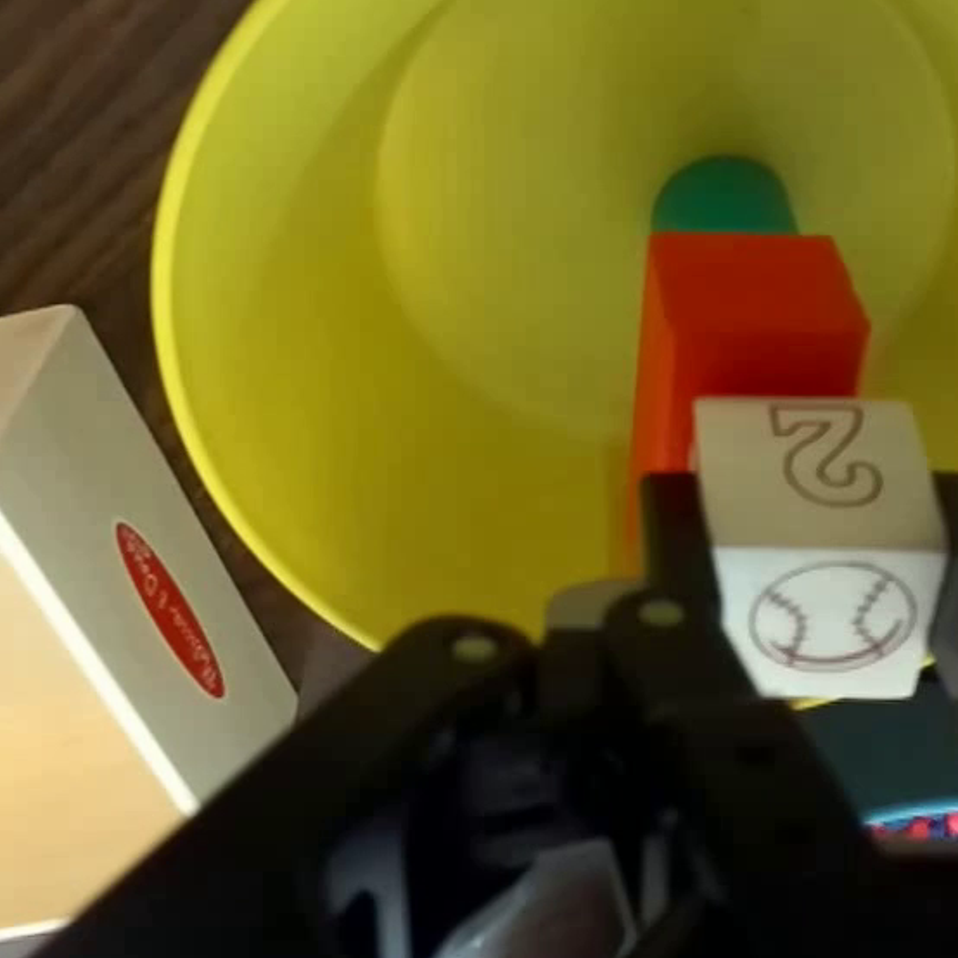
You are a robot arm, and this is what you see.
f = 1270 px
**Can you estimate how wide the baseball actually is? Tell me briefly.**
The baseball has a width of 21 millimetres.

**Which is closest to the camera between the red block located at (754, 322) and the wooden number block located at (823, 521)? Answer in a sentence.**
Looking at the red block located at (754, 322) and the wooden number block located at (823, 521), what sits nearer the lens is the wooden number block.

